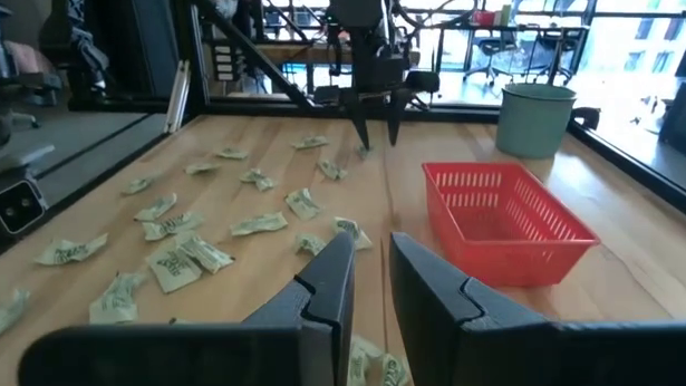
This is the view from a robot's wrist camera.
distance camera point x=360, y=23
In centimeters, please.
Roughly 44.3 centimeters.
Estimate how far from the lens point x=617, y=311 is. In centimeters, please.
It's about 29.1 centimeters away.
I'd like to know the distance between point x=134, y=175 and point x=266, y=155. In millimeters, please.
It comes to 182 millimeters.
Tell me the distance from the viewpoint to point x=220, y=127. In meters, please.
That's 0.680 meters.
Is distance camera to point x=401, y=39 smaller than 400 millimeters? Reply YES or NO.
NO.
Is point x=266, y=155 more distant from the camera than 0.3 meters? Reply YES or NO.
YES.
